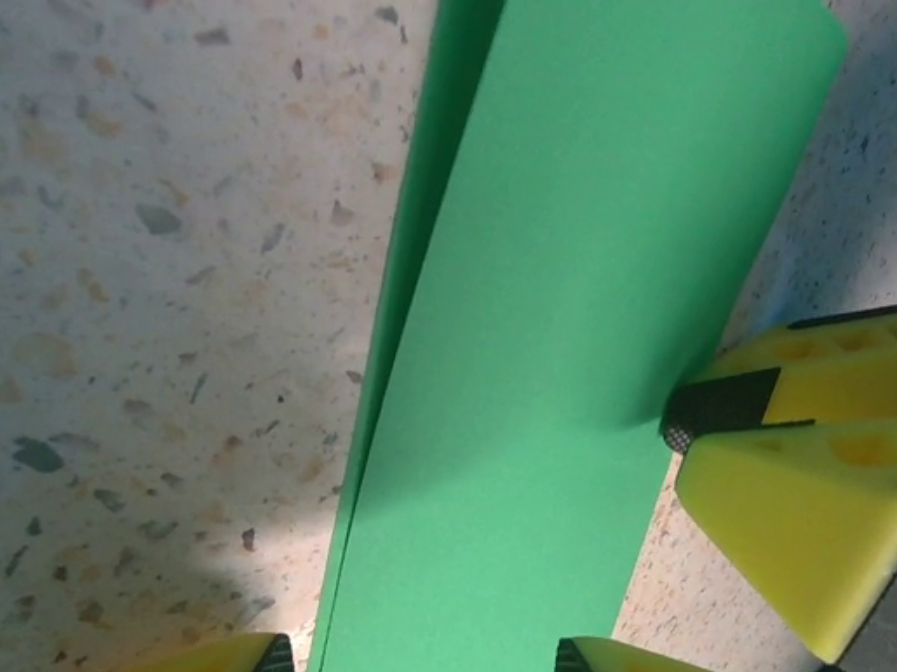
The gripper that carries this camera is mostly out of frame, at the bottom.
tool tip to the green sheet at (636, 131) along axis ... 4.9 centimeters
wrist frame vert delta from the gripper's centerline to the green sheet at (636, 131) ... up by 6.5 centimeters
the green sheet at (636, 131) L-R distance from jaws ... right by 3.3 centimeters
